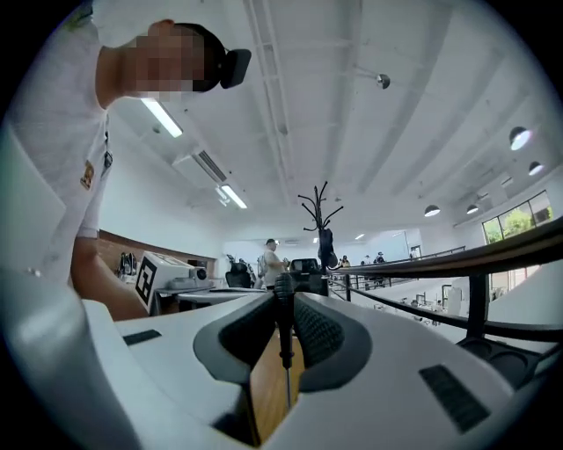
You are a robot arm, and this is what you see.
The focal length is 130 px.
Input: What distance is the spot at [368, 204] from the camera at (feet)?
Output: 16.0 ft
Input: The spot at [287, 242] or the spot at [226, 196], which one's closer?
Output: the spot at [226, 196]
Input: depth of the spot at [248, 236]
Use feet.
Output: 17.4 ft
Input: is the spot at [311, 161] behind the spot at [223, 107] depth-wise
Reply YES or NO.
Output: YES
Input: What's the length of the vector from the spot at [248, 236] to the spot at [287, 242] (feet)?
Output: 5.2 ft
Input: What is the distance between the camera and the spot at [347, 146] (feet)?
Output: 9.9 ft
